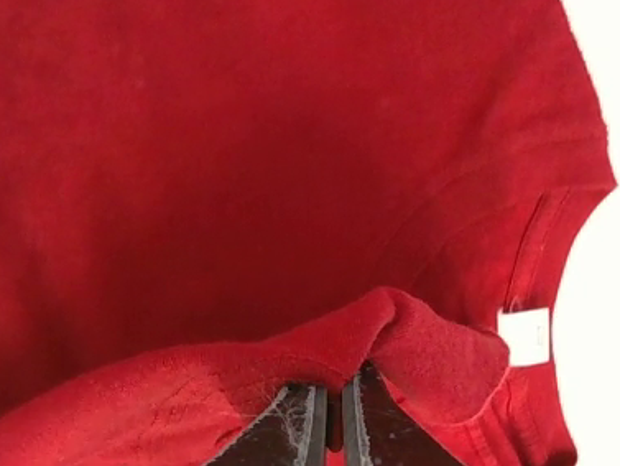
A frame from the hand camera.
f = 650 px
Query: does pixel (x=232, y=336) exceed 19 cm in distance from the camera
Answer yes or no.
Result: yes
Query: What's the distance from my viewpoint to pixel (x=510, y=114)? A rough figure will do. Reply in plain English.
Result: Looking through the camera, pixel (x=510, y=114) is about 23 cm away.
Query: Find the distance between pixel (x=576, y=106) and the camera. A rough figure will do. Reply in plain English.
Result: Pixel (x=576, y=106) sits 23 cm from the camera.
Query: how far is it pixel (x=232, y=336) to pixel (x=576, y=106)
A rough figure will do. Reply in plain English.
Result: The estimated distance from pixel (x=576, y=106) to pixel (x=232, y=336) is 15 cm.
